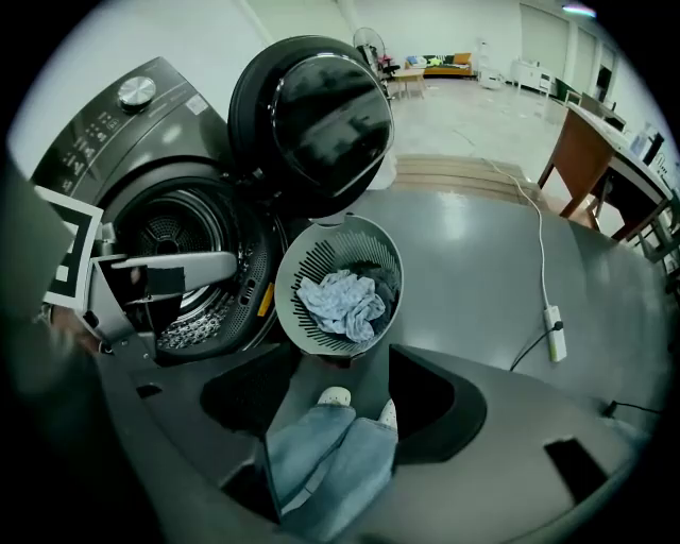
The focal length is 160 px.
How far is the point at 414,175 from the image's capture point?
86.9 centimetres

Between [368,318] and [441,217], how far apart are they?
536mm

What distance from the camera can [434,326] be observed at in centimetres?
47.4

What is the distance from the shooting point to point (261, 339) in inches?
16.37

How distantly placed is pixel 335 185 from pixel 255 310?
388mm

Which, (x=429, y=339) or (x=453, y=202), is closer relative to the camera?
(x=429, y=339)

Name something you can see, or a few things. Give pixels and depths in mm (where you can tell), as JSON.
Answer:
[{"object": "basket", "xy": [303, 271], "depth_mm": 513}, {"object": "drum", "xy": [197, 327]}]

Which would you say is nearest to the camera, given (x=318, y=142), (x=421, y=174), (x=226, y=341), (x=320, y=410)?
(x=318, y=142)

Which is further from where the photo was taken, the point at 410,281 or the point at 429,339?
the point at 410,281

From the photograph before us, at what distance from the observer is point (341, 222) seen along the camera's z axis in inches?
17.44

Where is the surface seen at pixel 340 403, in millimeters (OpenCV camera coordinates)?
(6, 456, 454)

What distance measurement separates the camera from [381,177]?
834 millimetres

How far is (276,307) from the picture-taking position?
38.7 centimetres

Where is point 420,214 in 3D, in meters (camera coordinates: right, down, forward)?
(0.361, -0.246, 0.647)

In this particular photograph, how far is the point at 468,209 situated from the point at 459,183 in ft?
1.033

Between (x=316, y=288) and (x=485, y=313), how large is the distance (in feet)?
1.877

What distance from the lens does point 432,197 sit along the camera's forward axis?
0.657m

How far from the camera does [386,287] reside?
47.3cm
